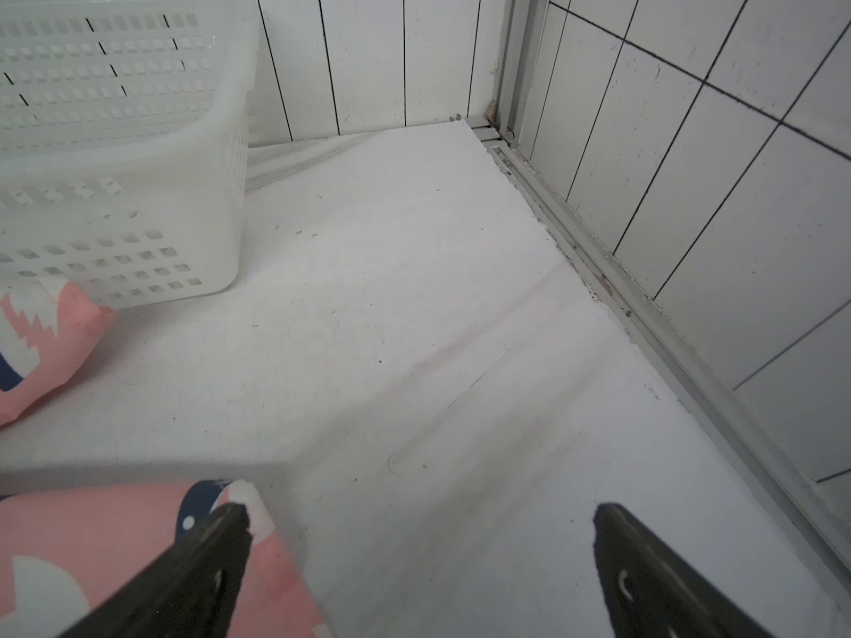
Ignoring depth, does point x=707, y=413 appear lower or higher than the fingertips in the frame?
higher
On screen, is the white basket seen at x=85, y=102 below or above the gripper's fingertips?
above
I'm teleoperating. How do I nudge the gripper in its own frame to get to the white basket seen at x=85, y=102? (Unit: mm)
left 304 / up 107 / forward 297
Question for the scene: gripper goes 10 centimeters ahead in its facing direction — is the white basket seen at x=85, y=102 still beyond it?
yes
